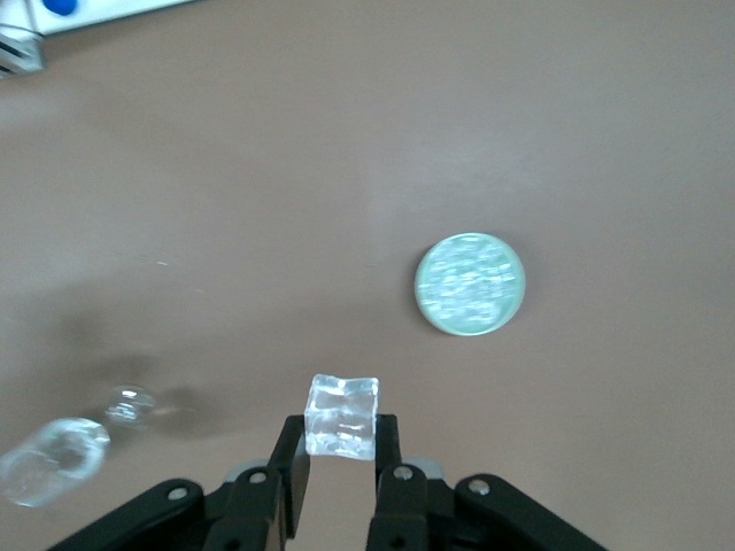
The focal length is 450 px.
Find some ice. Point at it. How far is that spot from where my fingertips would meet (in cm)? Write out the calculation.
Where the fingertips would meet: pixel (340, 439), depth: about 16.4 cm
Ice: pixel (340, 412), depth: about 15.5 cm
Forward = object depth - fingertip depth = 15.5 - 16.4 = -0.9 cm
Right of the fingertips: about 0.0 cm
Down from the fingertips: about -1.2 cm
Total distance = sqrt(forward^2 + right^2 + down^2) = sqrt((-0.9)^2 + 0.0^2 + (-1.2)^2) = 1.5 cm
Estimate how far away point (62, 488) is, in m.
0.517
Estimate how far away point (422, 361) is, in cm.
64.4
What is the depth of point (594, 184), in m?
0.613
